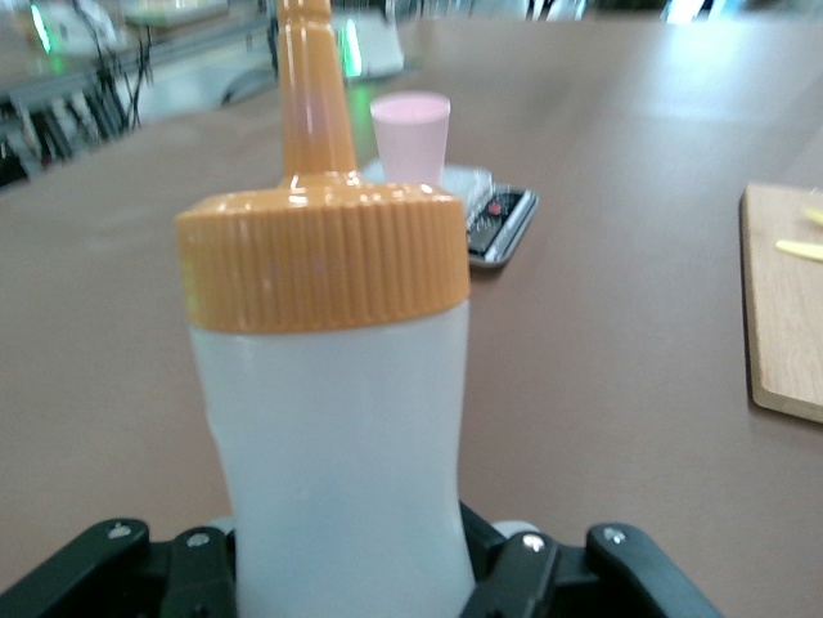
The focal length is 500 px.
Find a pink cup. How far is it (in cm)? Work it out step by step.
Location: (409, 119)
Edges: (376, 138), (446, 138)
Size in pixels = 446 - 376 = 70 px
Real size: about 6.8 cm
Depth = focal length * real size / size in pixels = 500 * 6.8 / 70 = 48.6 cm
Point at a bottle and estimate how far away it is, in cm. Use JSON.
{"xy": [327, 280], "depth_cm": 6.5}
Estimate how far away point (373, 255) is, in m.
0.066
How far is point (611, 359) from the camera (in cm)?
37.6
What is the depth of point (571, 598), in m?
0.095
